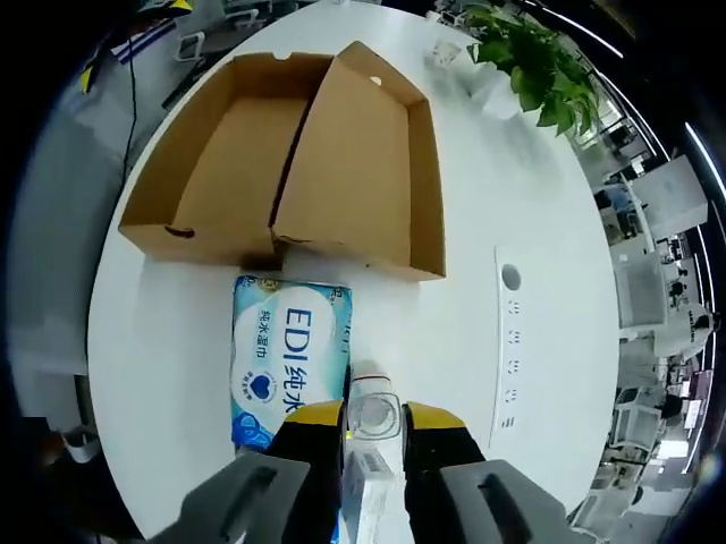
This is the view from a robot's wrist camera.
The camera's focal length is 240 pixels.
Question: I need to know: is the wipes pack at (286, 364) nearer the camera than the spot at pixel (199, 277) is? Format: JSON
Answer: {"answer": true}

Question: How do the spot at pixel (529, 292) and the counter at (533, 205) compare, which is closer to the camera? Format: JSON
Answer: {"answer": "spot at pixel (529, 292)"}

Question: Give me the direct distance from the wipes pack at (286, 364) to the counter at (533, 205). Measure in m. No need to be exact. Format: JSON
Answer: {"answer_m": 0.48}

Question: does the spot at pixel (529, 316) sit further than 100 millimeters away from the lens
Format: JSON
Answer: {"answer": true}

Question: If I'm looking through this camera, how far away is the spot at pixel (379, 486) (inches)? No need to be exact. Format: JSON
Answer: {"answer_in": 6}

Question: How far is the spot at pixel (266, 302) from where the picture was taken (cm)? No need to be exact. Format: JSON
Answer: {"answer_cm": 16}

